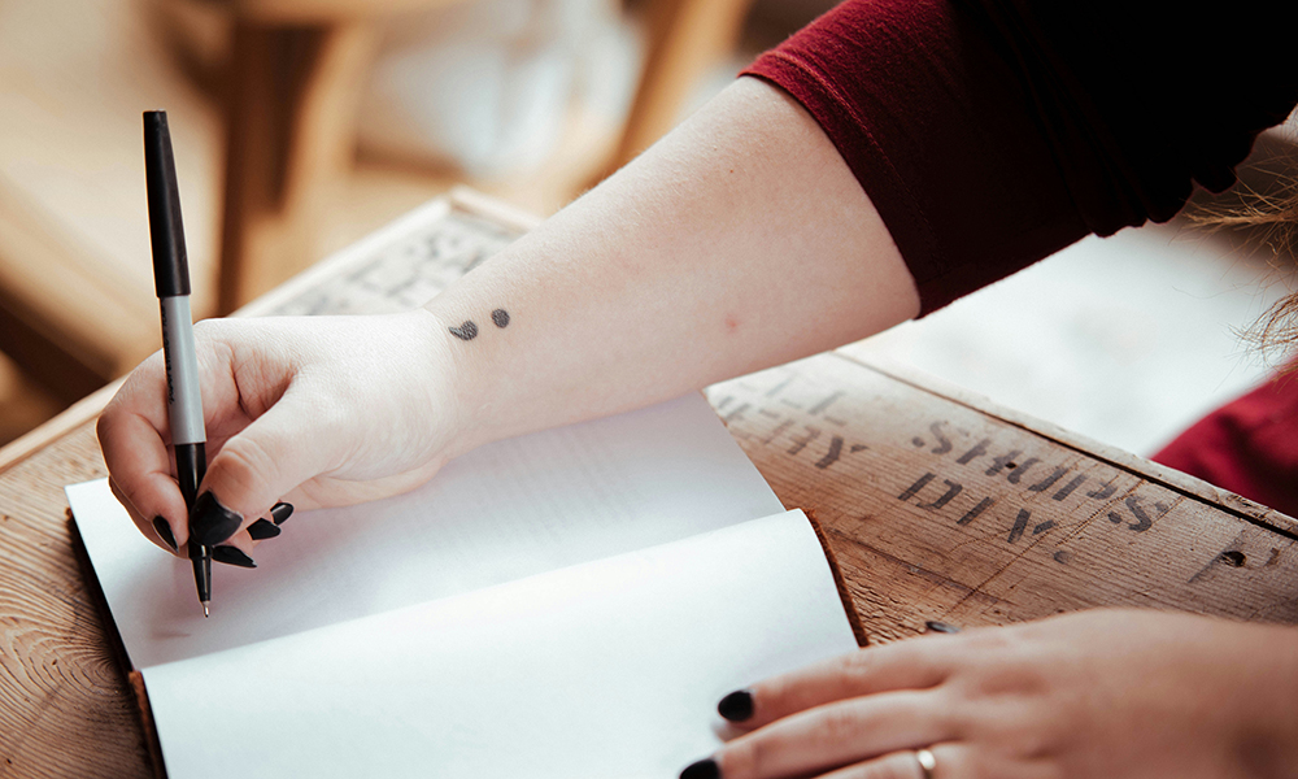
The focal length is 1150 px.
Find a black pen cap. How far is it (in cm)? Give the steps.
Pixel: (164, 209)
Endpoints: (153, 111), (174, 296)
Size in the image = √((174 - 153)² + (296 - 111)²) = 186 px
Physical size ≈ 5.6 cm
Depth = focal length · physical size / size in the image = 1150 · 5.6 / 186 = 34.6 cm
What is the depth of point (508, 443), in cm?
43.6
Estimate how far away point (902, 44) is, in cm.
42.1
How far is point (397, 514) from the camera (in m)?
0.40
